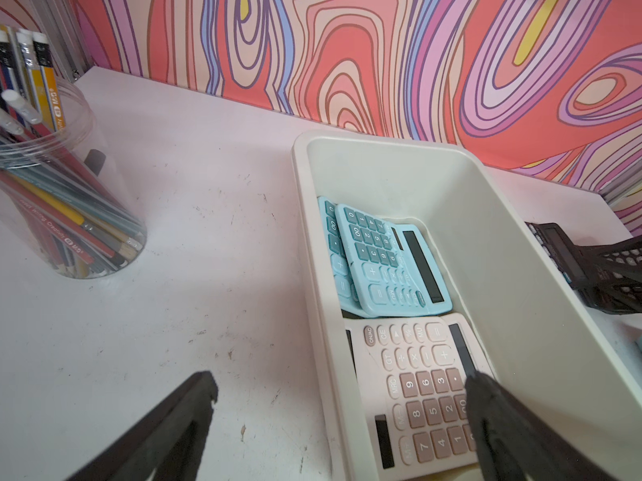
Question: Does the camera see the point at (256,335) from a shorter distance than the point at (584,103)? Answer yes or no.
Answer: yes

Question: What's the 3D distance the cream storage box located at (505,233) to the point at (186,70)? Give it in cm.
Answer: around 55.8 cm

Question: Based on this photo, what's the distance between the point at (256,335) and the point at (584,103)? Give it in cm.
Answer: around 73.8 cm

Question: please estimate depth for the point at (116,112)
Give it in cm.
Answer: around 41.7 cm

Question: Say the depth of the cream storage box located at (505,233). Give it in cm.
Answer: around 25.8 cm

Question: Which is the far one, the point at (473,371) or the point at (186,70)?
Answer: the point at (186,70)

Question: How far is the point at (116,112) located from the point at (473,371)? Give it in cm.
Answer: around 56.6 cm

